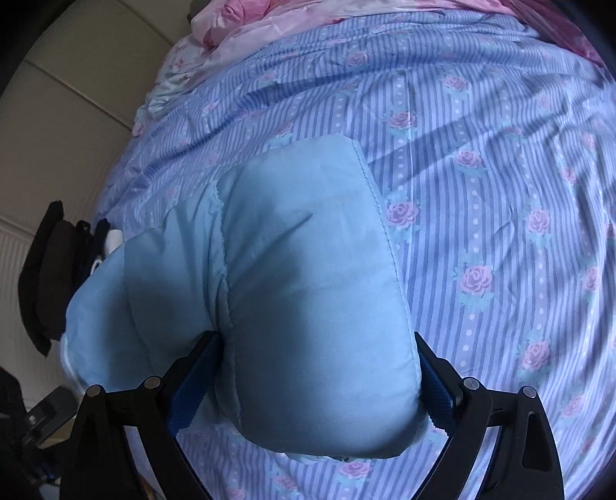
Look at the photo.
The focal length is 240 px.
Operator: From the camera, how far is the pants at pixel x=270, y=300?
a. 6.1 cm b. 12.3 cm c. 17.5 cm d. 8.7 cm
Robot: d
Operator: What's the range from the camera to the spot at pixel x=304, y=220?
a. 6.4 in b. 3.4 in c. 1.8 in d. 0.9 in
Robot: b
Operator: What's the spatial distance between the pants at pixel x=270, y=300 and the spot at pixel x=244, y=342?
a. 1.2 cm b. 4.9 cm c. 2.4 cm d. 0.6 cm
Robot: c
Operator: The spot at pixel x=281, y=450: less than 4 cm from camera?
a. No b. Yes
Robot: a
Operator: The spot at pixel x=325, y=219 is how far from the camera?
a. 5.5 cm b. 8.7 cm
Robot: b
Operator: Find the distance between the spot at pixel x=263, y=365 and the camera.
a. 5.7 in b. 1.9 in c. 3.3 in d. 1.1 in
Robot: c
